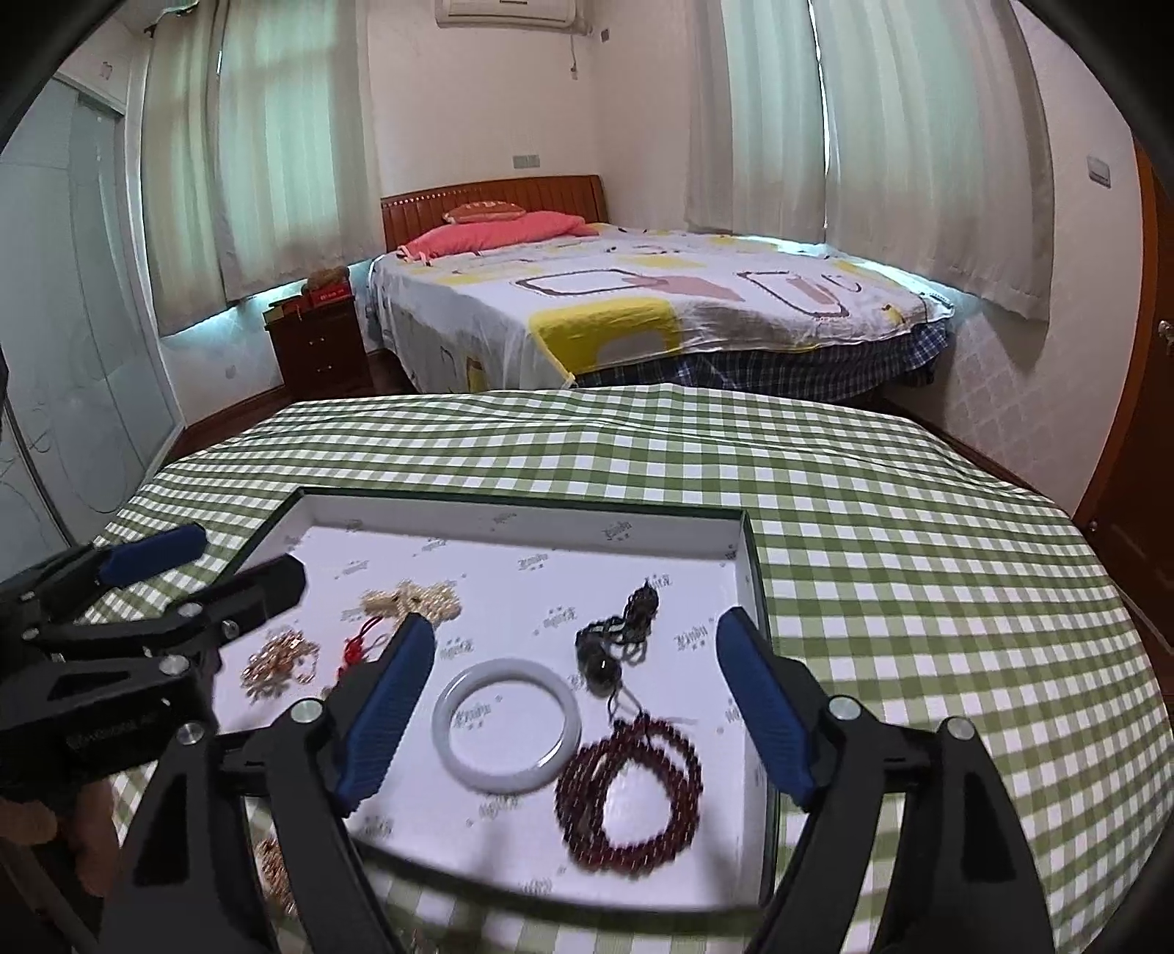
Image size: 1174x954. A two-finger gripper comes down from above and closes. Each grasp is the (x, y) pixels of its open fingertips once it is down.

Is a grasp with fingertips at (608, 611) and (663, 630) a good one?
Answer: Yes

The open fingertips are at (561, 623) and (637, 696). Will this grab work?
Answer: Yes

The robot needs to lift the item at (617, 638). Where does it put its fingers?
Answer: [[577, 700], [654, 578]]

